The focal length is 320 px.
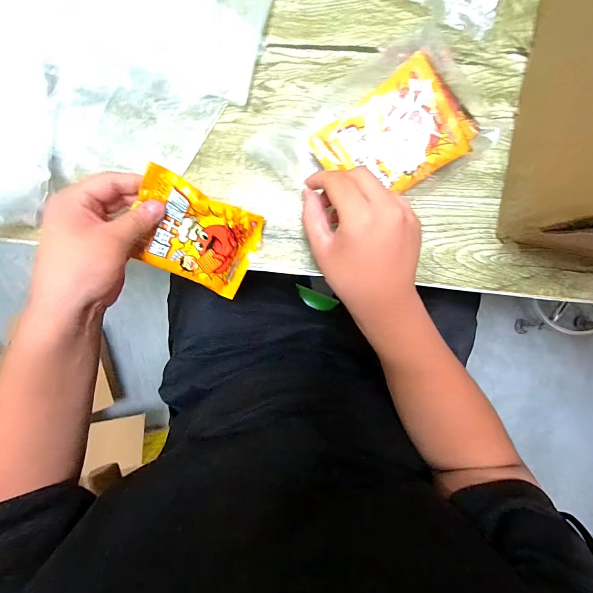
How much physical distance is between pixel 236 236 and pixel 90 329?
15.1cm

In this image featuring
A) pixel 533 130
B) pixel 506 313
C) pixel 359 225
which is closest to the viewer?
pixel 359 225

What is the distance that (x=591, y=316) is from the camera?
981 millimetres

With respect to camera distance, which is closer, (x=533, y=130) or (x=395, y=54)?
(x=533, y=130)

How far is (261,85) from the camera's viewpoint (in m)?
0.33

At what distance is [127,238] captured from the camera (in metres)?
0.27

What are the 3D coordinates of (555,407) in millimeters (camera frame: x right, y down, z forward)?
(872, 374, 1094)

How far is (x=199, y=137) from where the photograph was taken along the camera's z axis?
1.106 feet

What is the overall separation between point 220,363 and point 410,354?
10.66 inches

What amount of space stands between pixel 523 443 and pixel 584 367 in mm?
321

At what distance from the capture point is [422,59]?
290mm

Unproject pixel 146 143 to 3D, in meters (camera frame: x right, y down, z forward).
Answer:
(-0.157, -0.159, 0.339)

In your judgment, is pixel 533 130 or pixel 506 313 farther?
pixel 506 313

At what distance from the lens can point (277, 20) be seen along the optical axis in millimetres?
323

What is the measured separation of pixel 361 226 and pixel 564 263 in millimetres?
243

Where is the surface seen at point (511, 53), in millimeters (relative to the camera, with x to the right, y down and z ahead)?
(213, -241, 322)

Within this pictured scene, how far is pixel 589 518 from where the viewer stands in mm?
1085

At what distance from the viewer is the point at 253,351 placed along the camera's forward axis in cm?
46.1

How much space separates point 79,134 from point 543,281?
19.64 inches

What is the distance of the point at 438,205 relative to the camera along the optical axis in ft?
1.08

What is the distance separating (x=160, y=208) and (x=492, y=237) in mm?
322

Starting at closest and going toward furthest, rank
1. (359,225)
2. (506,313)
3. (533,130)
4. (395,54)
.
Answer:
(359,225) → (533,130) → (395,54) → (506,313)
